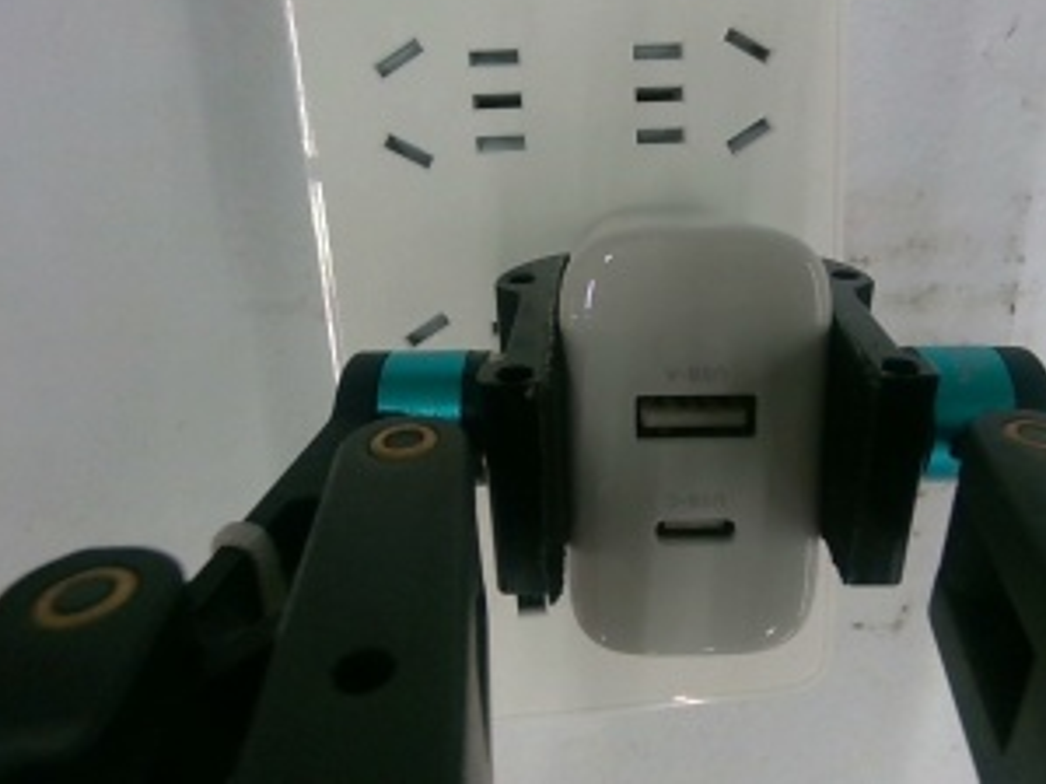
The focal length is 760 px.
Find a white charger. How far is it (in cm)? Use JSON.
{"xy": [694, 295], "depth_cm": 9.2}
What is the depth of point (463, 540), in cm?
6.2
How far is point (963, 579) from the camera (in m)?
0.076
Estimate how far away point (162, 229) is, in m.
0.145
